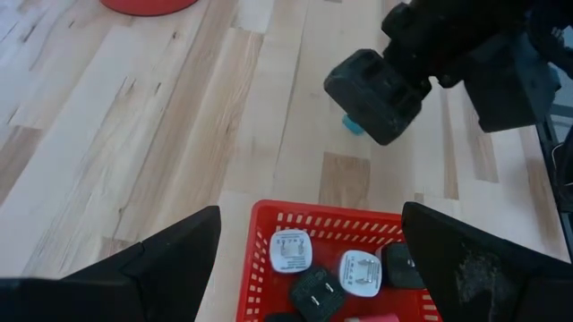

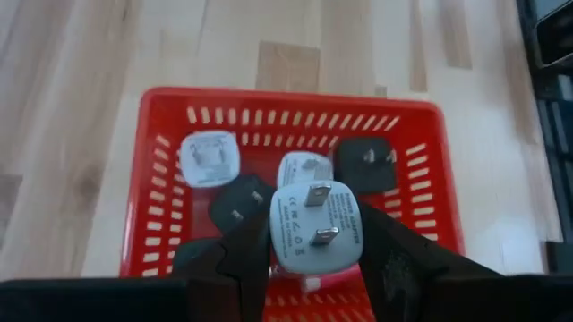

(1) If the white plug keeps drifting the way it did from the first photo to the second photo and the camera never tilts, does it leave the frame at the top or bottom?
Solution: Top
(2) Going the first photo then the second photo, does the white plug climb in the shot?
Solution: Yes
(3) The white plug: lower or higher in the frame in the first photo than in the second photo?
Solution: Lower
